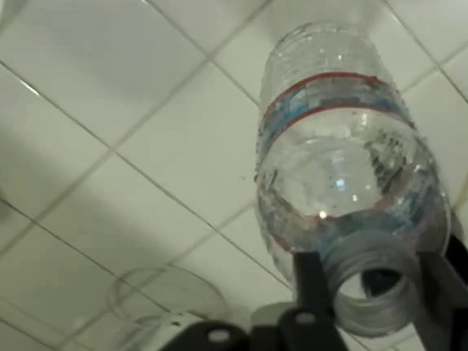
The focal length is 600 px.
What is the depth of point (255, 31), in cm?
40.1
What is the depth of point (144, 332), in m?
0.593
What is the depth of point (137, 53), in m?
0.414
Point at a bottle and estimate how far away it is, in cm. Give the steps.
Position in the image: (338, 166)
Endpoints: (260, 226), (423, 138)
Apparent size = √((423 - 260)² + (226 - 138)²) = 185 px
True size ≈ 6.1 cm
Depth = focal length · true size / apparent size = 600 · 6.1 / 185 = 19.8 cm
